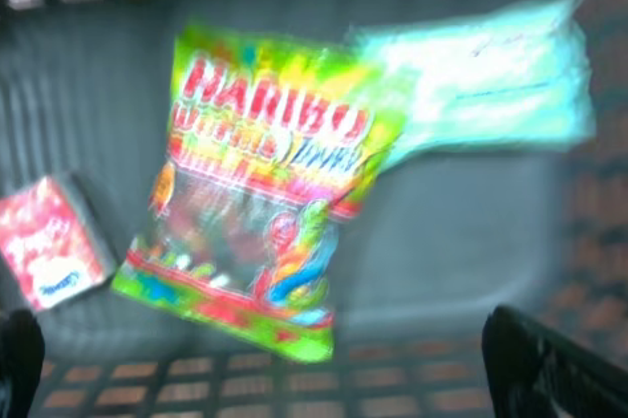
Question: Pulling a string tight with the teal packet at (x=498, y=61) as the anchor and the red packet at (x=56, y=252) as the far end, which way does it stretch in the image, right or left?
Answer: left

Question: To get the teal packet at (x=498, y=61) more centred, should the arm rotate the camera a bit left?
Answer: no

